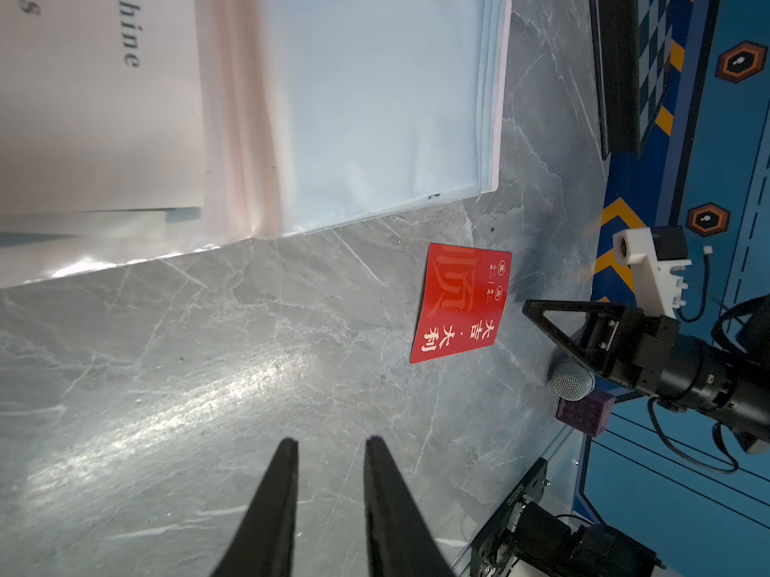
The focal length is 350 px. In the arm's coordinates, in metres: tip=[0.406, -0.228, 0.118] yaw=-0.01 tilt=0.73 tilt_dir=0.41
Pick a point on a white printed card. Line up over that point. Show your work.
White printed card: pixel (6, 73)
Spot straight below the gripper: (204, 334)
Error right in the picture ~ -0.057 m
Error up in the picture ~ 0.096 m
Picture right, in the arm's axes = (cos(yaw), sin(yaw)) = (cos(-0.01), sin(-0.01)) = (1.000, -0.010)
Picture up, in the arm's axes = (-sin(yaw), cos(yaw)) = (0.010, 1.000)
Move = error right * picture right + error up * picture up = -0.057 * (1.000, -0.010) + 0.096 * (0.010, 1.000) = (-0.056, 0.097) m
New position = tip + move = (0.406, -0.228) + (-0.056, 0.097) = (0.350, -0.131) m
Length of the move = sqrt((-0.056)**2 + 0.097**2) = 0.112 m
Lined up before the move (within 0.02 m)? 0.112 >= 0.02, so no
